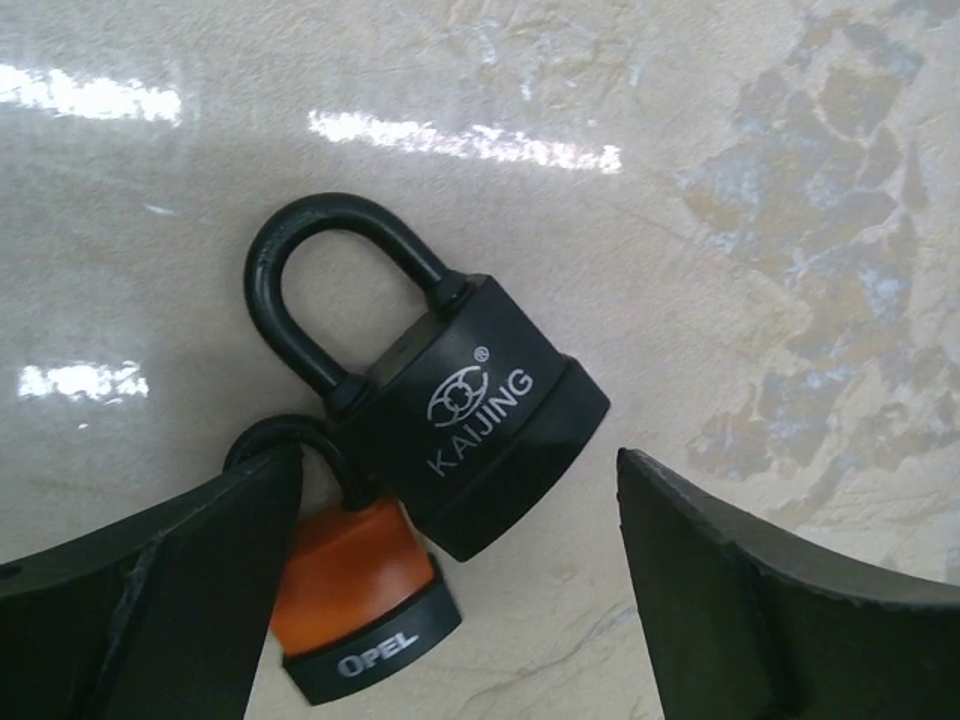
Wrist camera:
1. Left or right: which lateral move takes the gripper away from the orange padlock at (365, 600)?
right
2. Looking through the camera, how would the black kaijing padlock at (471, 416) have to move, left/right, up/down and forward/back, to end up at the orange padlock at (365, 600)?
left by 2.7cm / down by 4.7cm / forward by 1.1cm
